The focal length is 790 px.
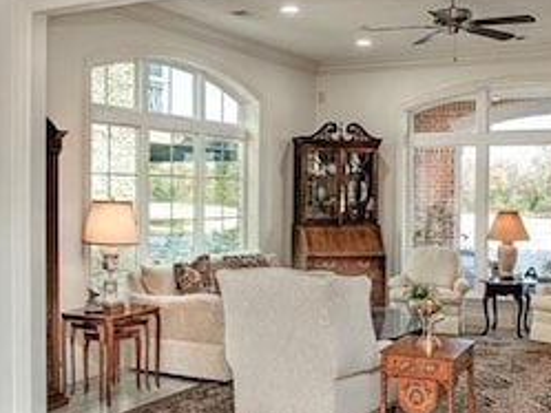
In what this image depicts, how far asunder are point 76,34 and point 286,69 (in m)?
3.37

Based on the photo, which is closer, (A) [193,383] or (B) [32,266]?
(B) [32,266]

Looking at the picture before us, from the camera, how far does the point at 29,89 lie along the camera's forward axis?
4.50 m

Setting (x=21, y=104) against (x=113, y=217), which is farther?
(x=113, y=217)

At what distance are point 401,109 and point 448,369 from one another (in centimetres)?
605

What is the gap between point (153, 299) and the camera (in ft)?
20.3

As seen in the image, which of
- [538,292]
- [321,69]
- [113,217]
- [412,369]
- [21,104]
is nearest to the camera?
[412,369]

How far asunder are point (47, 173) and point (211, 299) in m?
1.56

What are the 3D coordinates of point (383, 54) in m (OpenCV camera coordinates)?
(1.20, -1.67, 8.83)

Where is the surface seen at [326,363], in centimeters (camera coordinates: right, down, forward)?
(25, 78, 385)

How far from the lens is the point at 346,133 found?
921 cm

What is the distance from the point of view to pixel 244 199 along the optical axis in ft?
28.2

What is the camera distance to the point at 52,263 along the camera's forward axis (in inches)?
217

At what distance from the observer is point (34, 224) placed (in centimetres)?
455

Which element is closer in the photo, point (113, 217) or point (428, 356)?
point (428, 356)

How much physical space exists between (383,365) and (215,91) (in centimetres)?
489

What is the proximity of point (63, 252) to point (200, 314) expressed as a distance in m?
1.15

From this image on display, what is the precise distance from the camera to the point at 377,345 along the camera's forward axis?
4.26m

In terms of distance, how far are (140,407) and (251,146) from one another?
395 centimetres

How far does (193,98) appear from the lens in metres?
7.77

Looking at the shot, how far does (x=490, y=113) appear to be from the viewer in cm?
911

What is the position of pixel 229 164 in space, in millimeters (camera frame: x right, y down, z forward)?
(-482, -427, 8317)

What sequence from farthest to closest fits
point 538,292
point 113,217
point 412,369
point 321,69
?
point 321,69, point 538,292, point 113,217, point 412,369
